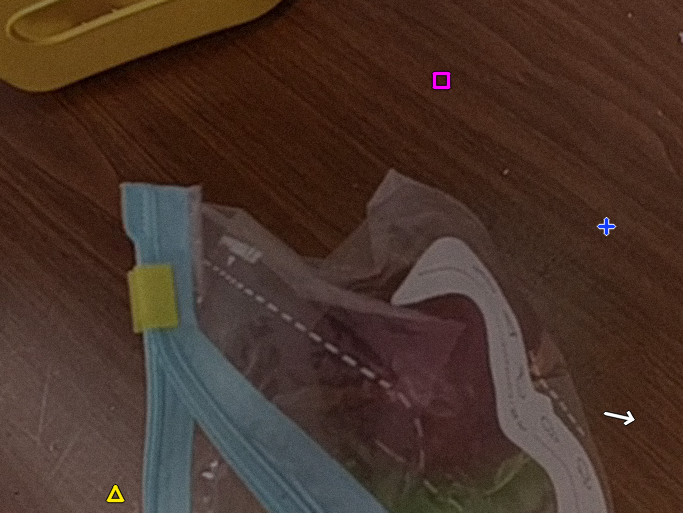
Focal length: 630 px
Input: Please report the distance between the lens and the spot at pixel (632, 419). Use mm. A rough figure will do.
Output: 260 mm
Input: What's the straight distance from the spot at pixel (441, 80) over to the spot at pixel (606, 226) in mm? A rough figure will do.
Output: 108 mm
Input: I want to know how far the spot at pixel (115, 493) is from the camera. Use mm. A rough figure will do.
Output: 277 mm
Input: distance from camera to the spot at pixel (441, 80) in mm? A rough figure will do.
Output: 303 mm
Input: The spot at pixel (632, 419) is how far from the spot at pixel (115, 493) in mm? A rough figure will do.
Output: 248 mm
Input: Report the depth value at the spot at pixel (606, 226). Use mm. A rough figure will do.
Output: 279 mm
